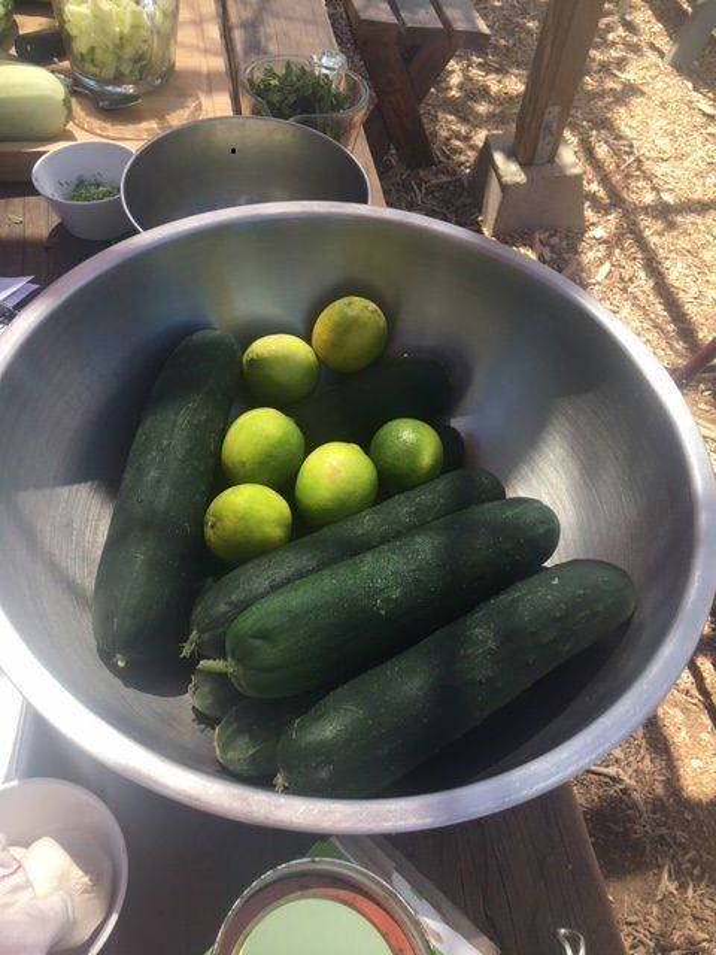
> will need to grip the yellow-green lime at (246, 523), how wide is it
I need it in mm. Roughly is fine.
55mm
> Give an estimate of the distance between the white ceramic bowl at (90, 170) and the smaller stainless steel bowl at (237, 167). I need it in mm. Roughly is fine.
131mm
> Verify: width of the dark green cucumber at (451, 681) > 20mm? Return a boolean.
True
